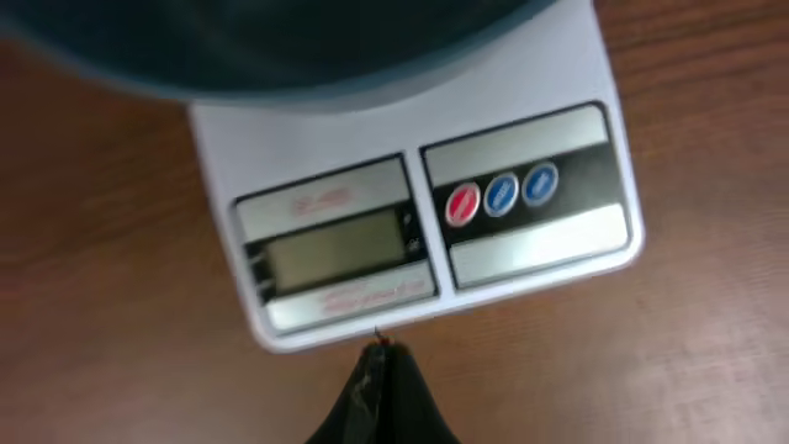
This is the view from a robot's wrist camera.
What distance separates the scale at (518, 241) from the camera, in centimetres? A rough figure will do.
Maybe 15 cm.
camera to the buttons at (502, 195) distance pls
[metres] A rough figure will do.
Roughly 0.15 m.
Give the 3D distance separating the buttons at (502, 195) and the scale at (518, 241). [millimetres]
It comes to 18 mm.
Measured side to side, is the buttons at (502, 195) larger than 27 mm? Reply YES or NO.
NO.
